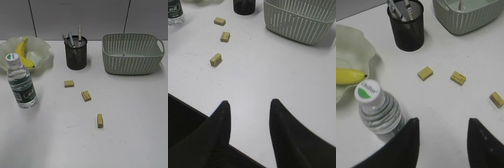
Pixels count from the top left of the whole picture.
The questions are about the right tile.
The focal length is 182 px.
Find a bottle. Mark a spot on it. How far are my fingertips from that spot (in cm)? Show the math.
Where the fingertips would meet: pixel (443, 135), depth ≈ 12.0 cm
Bottle: pixel (380, 113), depth ≈ 24.7 cm
Ahead = object depth - fingertip depth = 24.7 - 12.0 = 12.7 cm
Right of the fingertips ≈ -8.3 cm
Down from the fingertips ≈ 0.7 cm
Straight-line distance = √(ahead² + right² + down²) = √(12.7² + (-8.3)² + 0.7²) = 15.2 cm
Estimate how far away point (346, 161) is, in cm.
33.8
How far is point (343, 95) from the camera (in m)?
0.402
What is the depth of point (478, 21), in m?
0.473
